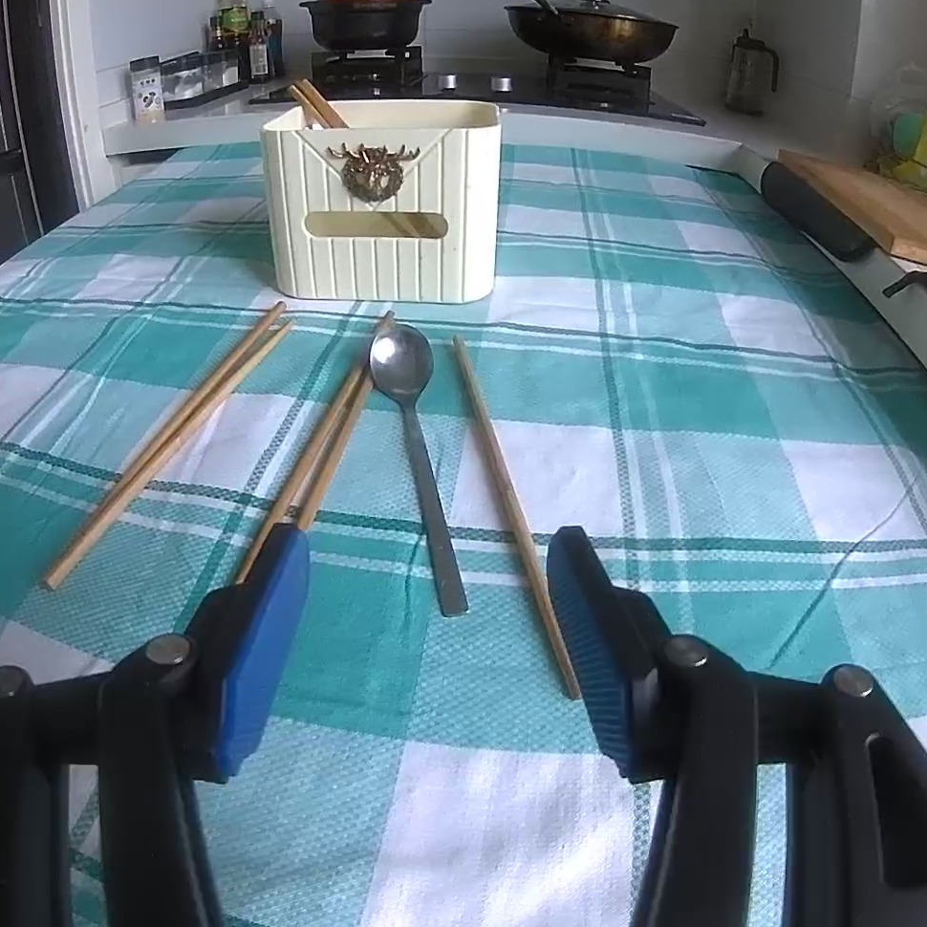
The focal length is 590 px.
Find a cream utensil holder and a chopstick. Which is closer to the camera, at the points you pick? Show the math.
Cream utensil holder: pixel (347, 243), depth: about 39.1 cm
Chopstick: pixel (463, 363), depth: about 34.2 cm
Comparison: 34.2 < 39.1
Answer: chopstick
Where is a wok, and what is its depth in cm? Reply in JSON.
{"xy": [586, 27], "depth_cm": 81.6}
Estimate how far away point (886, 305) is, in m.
0.38
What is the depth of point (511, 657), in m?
0.20
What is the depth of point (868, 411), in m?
0.30
